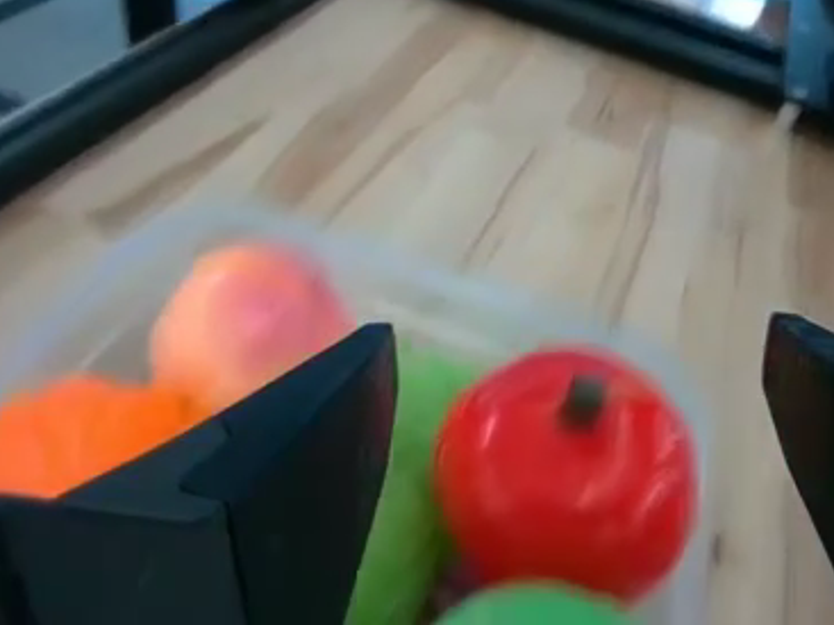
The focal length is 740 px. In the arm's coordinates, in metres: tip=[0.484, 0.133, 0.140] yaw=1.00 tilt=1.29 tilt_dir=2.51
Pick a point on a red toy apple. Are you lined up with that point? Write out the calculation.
Red toy apple: at (566, 467)
Going straight down, the gripper lands at: (504, 544)
Gap right in the image ≈ 0.010 m
Gap up in the image ≈ 0.010 m
Image right, in the arm's axes = (cos(yaw), sin(yaw)) = (cos(1.00), sin(1.00)) = (0.540, 0.841)
Image up, in the arm's axes = (-sin(yaw), cos(yaw)) = (-0.841, 0.540)
Move = gap right * image right + gap up * image up = 0.010 * (0.540, 0.841) + 0.010 * (-0.841, 0.540) = (-0.003, 0.014) m
Target = tip + move = (0.484, 0.133) + (-0.003, 0.014) = (0.481, 0.147) m
Length of the move = sqrt((-0.003)^2 + 0.014^2) = 0.014 m
Lined up (within 0.02 m)? 0.014 < 0.02, so yes
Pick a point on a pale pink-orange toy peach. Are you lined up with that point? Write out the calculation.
Pale pink-orange toy peach: at (242, 319)
Going straight down, the gripper lands at: (504, 544)
Gap right in the image ≈ -0.065 m
Gap up in the image ≈ 0.053 m
Image right, in the arm's axes = (cos(yaw), sin(yaw)) = (cos(1.00), sin(1.00)) = (0.540, 0.841)
Image up, in the arm's axes = (-sin(yaw), cos(yaw)) = (-0.841, 0.540)
Move = gap right * image right + gap up * image up = -0.065 * (0.540, 0.841) + 0.053 * (-0.841, 0.540) = (-0.080, -0.026) m
Target = tip + move = (0.484, 0.133) + (-0.080, -0.026) = (0.404, 0.107) m
Length of the move = sqrt((-0.080)^2 + (-0.026)^2) = 0.084 m
Lined up (within 0.02 m)? 0.084 >= 0.02, so no
